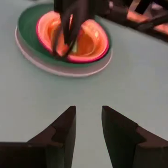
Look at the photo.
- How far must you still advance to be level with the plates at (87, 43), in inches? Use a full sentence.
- Measured along the approach axis, the fingertips are short of the plates at (87, 43) by 13 inches.
